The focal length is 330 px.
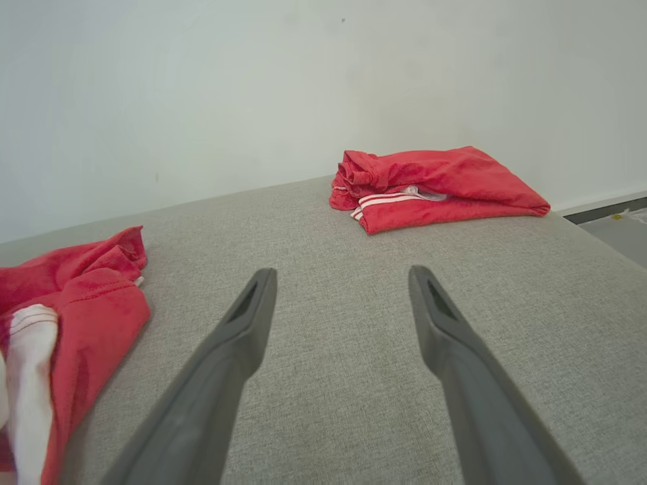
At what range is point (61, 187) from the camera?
0.628m

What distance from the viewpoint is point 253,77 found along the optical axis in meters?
0.597

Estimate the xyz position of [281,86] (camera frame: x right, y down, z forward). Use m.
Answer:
(-0.072, -0.271, 0.608)

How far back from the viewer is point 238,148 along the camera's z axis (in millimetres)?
643

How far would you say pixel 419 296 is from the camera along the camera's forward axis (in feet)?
0.324

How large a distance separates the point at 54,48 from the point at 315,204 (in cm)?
48.6

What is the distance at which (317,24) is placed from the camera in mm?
575

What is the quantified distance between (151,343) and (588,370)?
288 mm

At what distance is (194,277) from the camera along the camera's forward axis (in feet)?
0.981

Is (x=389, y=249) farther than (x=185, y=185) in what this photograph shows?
No

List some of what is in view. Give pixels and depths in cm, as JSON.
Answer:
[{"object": "garment", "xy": [78, 302], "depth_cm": 22.7}]

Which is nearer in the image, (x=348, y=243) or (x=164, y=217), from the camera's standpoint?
(x=348, y=243)

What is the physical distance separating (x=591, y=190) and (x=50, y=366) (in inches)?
42.02

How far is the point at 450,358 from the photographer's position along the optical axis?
0.250 ft

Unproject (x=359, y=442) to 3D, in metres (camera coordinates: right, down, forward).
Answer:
(0.019, 0.106, 0.167)

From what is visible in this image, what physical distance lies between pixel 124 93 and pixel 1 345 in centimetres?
50.1

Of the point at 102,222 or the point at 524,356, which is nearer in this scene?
the point at 524,356

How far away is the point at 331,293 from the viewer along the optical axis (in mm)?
262
